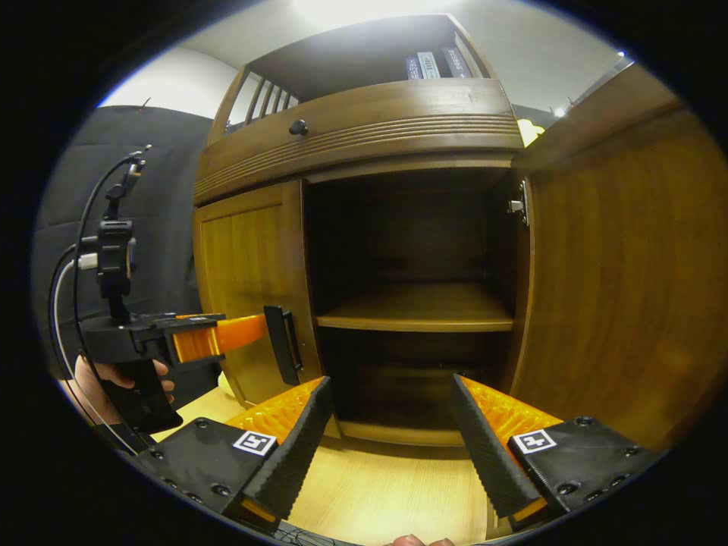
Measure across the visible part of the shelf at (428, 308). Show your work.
Real span ≈ 24.4 cm
Edges: (330, 311), (499, 307)
Span in the image = √((499 − 330)² + (311 − 307)²) = 169 px
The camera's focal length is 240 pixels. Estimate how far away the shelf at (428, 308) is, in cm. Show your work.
Depth = focal length × real span / span in the image = 240 × 24.4 / 169 = 34.7 cm
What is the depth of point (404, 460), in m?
0.369
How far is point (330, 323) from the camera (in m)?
0.298
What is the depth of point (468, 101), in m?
0.199
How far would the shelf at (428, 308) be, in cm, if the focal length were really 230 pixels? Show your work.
Depth = focal length × real span / span in the image = 230 × 24.4 / 169 = 33.2 cm
